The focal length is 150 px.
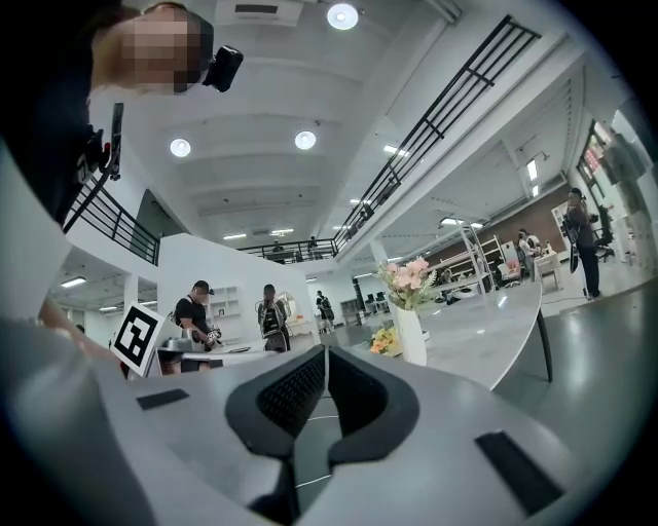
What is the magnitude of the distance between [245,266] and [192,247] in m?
1.602

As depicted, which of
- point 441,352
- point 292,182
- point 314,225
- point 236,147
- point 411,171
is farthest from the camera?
point 314,225

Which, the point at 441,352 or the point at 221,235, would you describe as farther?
the point at 221,235

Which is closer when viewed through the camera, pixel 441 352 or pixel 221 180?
pixel 441 352

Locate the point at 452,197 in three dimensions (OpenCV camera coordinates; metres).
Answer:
(2.771, -1.599, 2.741)

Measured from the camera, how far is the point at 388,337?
0.545 m

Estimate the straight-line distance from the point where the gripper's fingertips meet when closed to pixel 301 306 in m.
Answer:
3.811

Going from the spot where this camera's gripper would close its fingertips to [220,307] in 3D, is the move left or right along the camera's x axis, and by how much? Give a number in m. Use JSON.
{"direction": "left", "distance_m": 2.470}

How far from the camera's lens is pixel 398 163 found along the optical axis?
9.173ft

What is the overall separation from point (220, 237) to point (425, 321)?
9.513 m

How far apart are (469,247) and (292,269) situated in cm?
378.4

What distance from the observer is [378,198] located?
3.810 meters

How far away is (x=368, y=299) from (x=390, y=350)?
6385mm

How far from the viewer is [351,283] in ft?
21.538

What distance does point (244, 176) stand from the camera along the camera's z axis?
4.754 meters

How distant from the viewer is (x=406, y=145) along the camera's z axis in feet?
8.472

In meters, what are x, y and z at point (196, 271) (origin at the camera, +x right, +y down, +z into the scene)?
(-3.234, 0.057, 3.158)

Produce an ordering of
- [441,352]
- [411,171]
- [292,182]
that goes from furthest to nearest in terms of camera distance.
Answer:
[292,182]
[411,171]
[441,352]

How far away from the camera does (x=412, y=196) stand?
250.5 centimetres

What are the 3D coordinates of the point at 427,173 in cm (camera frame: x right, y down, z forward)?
(163.9, -160.3, 208.7)

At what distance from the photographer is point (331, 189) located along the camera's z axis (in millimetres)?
5594

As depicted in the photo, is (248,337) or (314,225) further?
(314,225)

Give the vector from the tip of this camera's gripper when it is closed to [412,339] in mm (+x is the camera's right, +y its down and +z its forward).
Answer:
(239, 140, 270)

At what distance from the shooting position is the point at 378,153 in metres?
4.456

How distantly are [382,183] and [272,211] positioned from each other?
5249 millimetres

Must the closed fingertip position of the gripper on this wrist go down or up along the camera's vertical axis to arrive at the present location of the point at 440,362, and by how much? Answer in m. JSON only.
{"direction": "down", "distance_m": 0.229}

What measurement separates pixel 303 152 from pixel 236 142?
7.129ft
